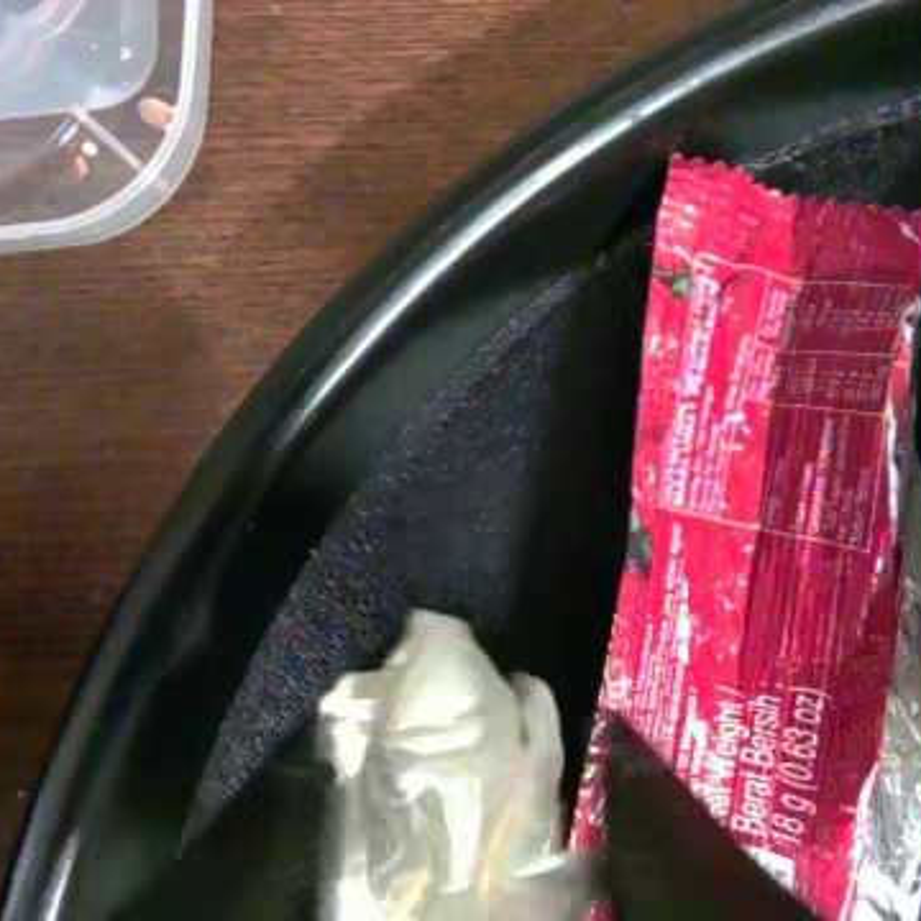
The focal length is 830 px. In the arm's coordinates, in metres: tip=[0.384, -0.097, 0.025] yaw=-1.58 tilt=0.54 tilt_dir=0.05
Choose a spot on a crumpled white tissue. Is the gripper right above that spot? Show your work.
Crumpled white tissue: at (431, 745)
Where the gripper would land: (463, 755)
Gap right in the image: about -0.004 m
Gap up in the image: about 0.000 m
Image right, in the arm's axes = (cos(yaw), sin(yaw)) = (cos(-1.58), sin(-1.58)) = (-0.009, -1.000)
Image up, in the arm's axes = (-sin(yaw), cos(yaw)) = (1.000, -0.009)
Move = gap right * image right + gap up * image up = -0.004 * (-0.009, -1.000) + 0.000 * (1.000, -0.009) = (0.000, 0.004) m
New position = tip + move = (0.384, -0.097) + (0.000, 0.004) = (0.384, -0.093) m
Length of the move = sqrt(0.000^2 + 0.004^2) = 0.004 m
Lined up (within 0.02 m)? 0.004 < 0.02, so yes
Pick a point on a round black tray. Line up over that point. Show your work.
Round black tray: at (200, 602)
Where the gripper would land: (463, 755)
Gap right in the image: about -0.038 m
Gap up in the image: about 0.015 m
Image right, in the arm's axes = (cos(yaw), sin(yaw)) = (cos(-1.58), sin(-1.58)) = (-0.009, -1.000)
Image up, in the arm's axes = (-sin(yaw), cos(yaw)) = (1.000, -0.009)
Move = gap right * image right + gap up * image up = -0.038 * (-0.009, -1.000) + 0.015 * (1.000, -0.009) = (0.015, 0.038) m
New position = tip + move = (0.384, -0.097) + (0.015, 0.038) = (0.399, -0.059) m
Length of the move = sqrt(0.015^2 + 0.038^2) = 0.041 m
Lined up before the move (within 0.02 m)? 0.041 >= 0.02, so no
